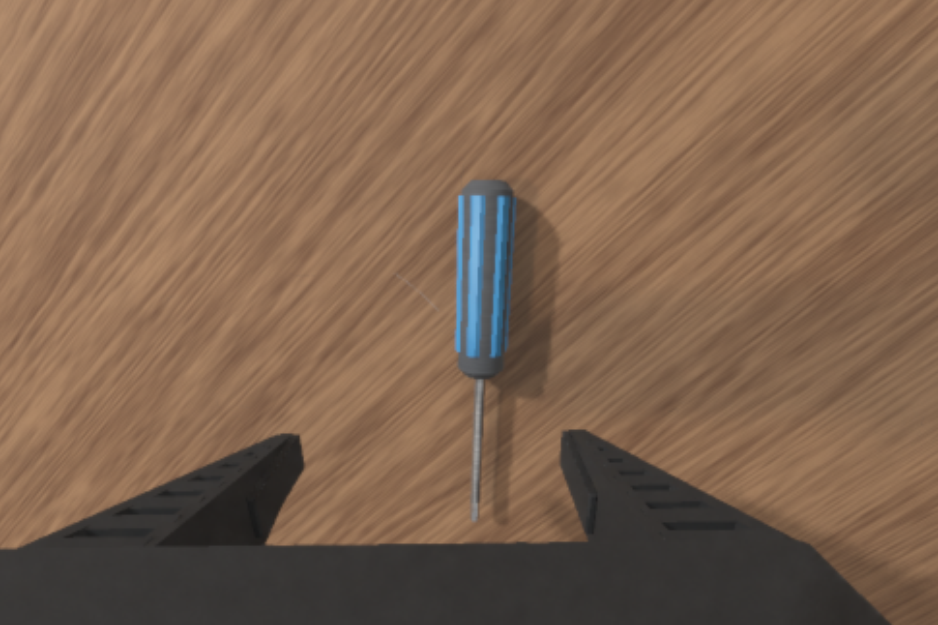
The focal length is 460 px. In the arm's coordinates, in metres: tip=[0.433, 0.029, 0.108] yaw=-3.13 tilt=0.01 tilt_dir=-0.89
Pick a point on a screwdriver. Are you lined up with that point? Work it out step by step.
Screwdriver: pixel (482, 297)
Going straight down, the gripper lands at: (443, 366)
Offset right in the picture ≈ 0.016 m
Offset up in the picture ≈ 0.032 m
Picture right, in the arm's axes = (cos(yaw), sin(yaw)) = (cos(-3.13), sin(-3.13)) = (-1.000, -0.012)
Picture up, in the arm's axes = (-sin(yaw), cos(yaw)) = (0.012, -1.000)
Move = offset right × picture right + offset up × picture up = 0.016 × (-1.000, -0.012) + 0.032 × (0.012, -1.000) = (-0.016, -0.032) m
Goal = tip + move = (0.433, 0.029) + (-0.016, -0.032) = (0.417, -0.003) m
Length of the move = √((-0.016)² + (-0.032)²) = 0.036 m
Lined up (within 0.02 m)? 0.036 ≥ 0.02, so no
